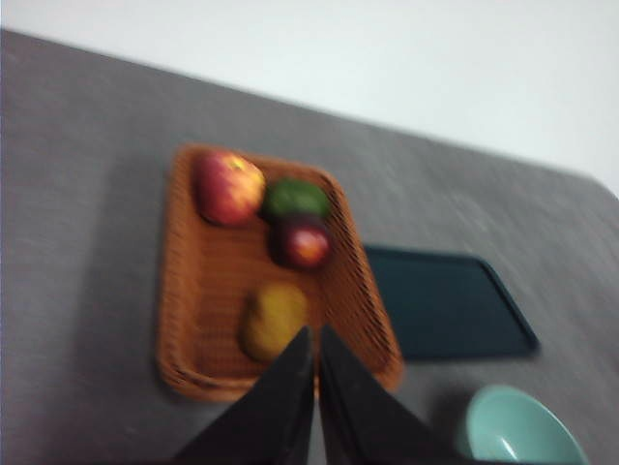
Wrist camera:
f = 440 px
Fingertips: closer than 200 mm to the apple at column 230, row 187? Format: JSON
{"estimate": false}
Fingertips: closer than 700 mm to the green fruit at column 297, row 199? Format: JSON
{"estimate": true}
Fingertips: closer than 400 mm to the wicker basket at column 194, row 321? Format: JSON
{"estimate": true}
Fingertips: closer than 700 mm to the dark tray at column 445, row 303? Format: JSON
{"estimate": true}
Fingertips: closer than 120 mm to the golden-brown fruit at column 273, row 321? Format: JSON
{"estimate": false}
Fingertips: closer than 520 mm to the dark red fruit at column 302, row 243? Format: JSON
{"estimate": true}
